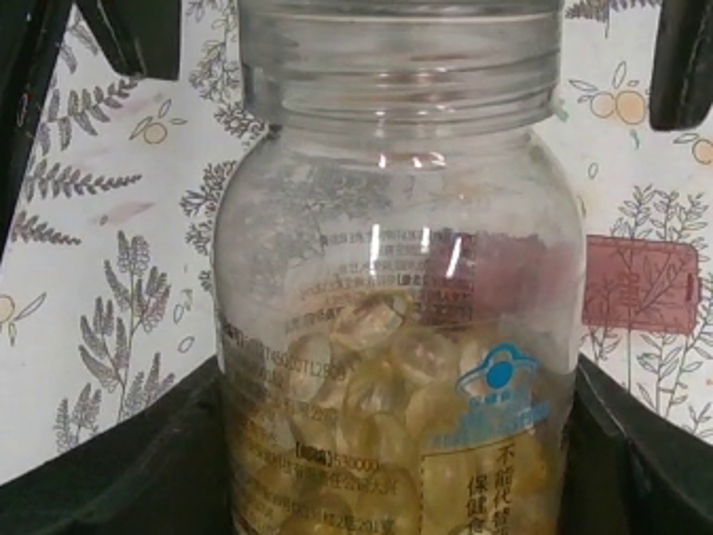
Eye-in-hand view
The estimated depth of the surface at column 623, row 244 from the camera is 24.3 cm.
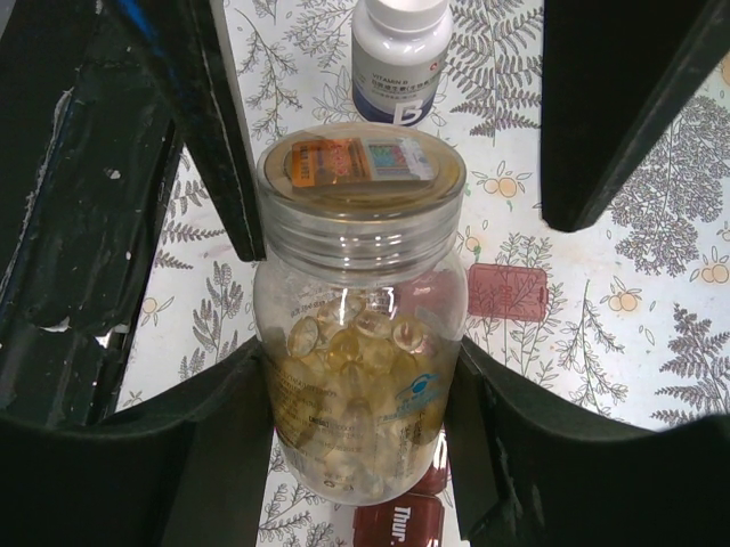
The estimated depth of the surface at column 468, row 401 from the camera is 10.2 cm.
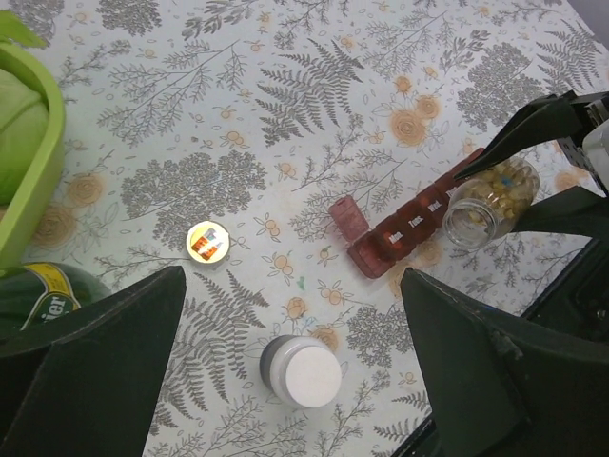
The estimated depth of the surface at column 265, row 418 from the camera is 31.1 cm.
